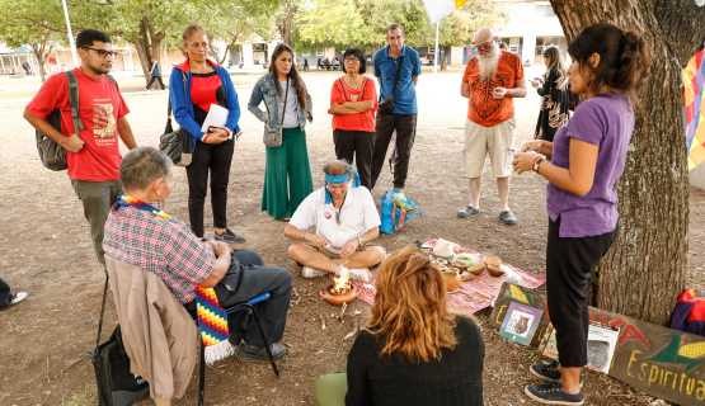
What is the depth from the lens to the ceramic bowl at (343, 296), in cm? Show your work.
Opposite edges: (319, 293), (359, 293)
True size across the view ~ 32.9 cm
Size in the image = 359 - 319 = 40 px
Focal length ~ 440 px
Distance = focal length * true size / size in the image = 440 * 32.9 / 40 = 361.9 cm
